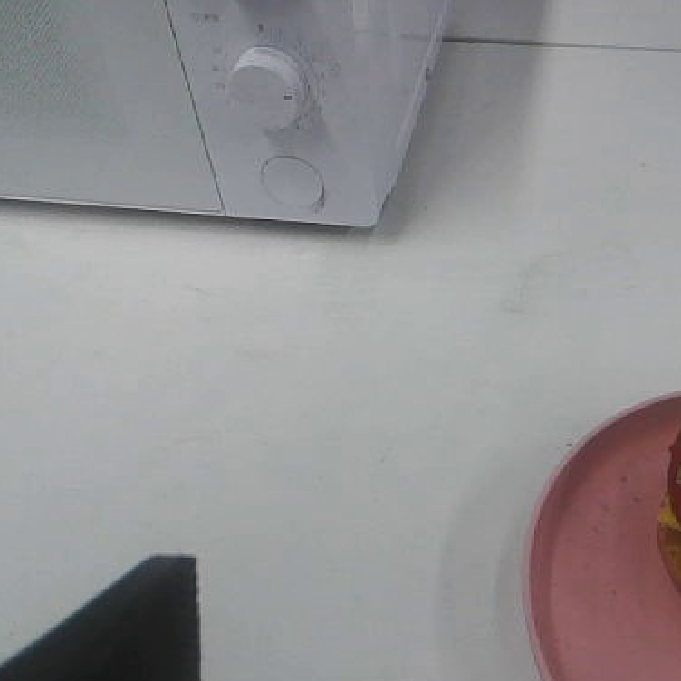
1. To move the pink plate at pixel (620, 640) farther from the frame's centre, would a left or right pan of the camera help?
left
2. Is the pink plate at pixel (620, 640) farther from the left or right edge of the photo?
left
